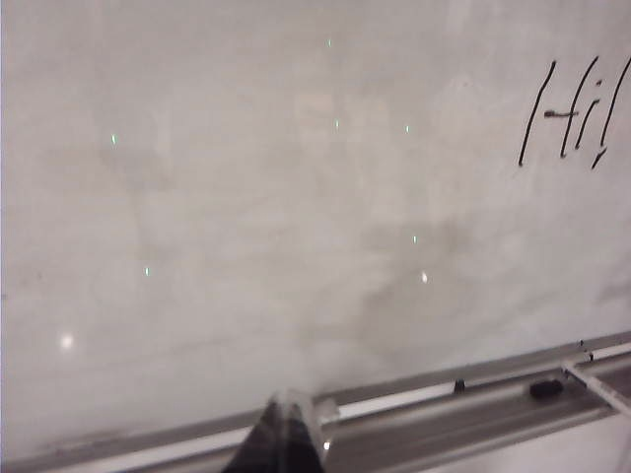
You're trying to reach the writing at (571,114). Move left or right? right
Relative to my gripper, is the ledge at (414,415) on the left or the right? right
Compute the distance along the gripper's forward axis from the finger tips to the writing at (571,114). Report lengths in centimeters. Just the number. 32.1
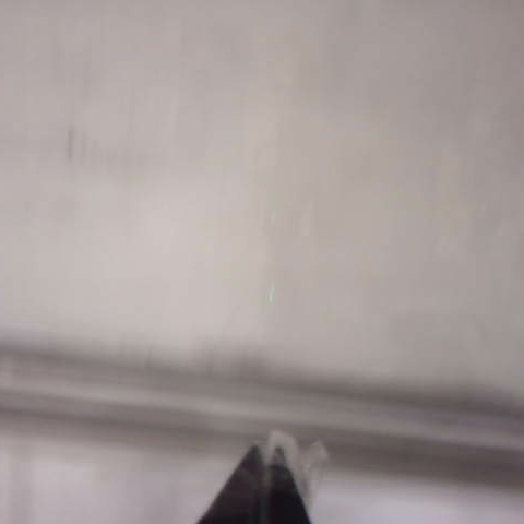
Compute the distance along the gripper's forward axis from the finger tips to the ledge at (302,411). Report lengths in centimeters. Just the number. 25.9
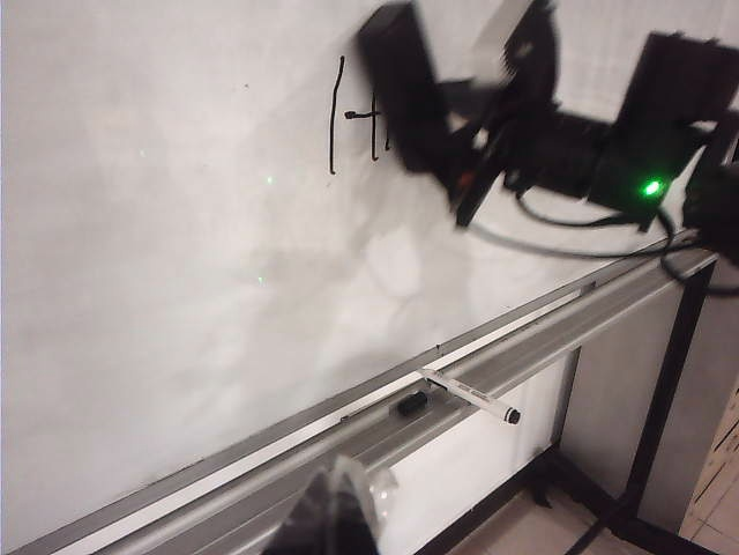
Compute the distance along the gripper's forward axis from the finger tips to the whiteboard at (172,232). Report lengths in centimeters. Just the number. 25.1
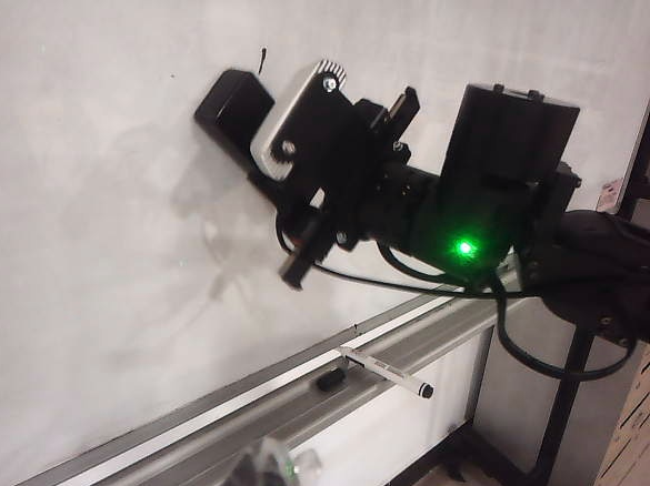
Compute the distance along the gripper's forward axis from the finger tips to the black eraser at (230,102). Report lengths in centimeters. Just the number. 30.3
